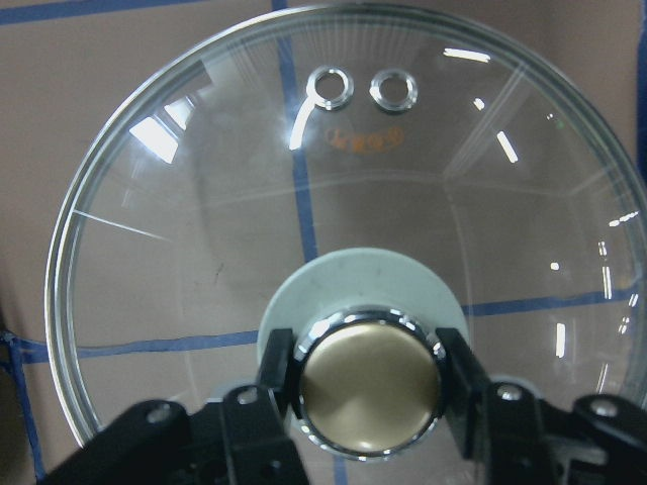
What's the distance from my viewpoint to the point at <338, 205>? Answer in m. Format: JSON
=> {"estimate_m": 0.323}
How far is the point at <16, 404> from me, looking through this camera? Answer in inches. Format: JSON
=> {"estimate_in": 14.7}
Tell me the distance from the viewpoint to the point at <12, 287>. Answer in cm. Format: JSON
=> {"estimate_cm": 36.4}
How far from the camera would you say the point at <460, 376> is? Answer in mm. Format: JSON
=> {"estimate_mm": 125}
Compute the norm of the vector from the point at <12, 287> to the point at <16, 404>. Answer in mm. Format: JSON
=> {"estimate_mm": 95}
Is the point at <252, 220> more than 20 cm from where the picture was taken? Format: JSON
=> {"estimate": true}
